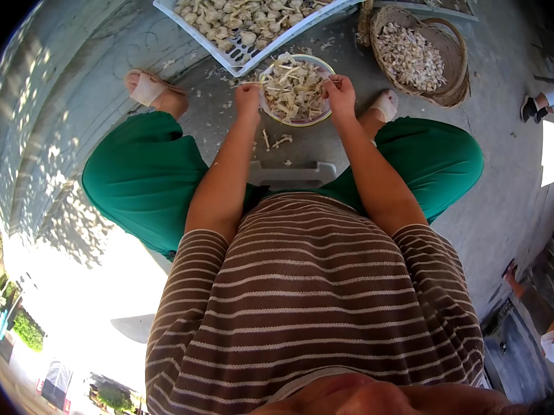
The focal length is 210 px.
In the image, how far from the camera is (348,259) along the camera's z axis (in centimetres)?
21.5

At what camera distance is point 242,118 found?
38.7 centimetres

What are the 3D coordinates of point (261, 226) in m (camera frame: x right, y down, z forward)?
(-0.020, 0.024, 0.270)

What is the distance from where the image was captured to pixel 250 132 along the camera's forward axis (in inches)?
15.60

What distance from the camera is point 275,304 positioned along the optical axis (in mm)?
182

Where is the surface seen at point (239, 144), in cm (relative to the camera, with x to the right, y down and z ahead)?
(-6.8, -11.5, 37.3)

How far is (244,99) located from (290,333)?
429 mm

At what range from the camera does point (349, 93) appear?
38.8cm

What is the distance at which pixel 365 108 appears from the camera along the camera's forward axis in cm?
67.8

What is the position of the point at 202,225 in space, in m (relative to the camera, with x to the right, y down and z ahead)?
(-0.115, 0.027, 0.314)

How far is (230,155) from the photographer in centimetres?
36.1

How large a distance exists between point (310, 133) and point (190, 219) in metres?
0.594

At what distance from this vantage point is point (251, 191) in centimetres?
46.1

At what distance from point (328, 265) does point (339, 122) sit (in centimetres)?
29.8

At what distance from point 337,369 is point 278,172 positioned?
62.9 centimetres

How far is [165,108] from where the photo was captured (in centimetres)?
50.6

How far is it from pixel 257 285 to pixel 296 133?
66.2cm

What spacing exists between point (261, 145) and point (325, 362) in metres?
0.704
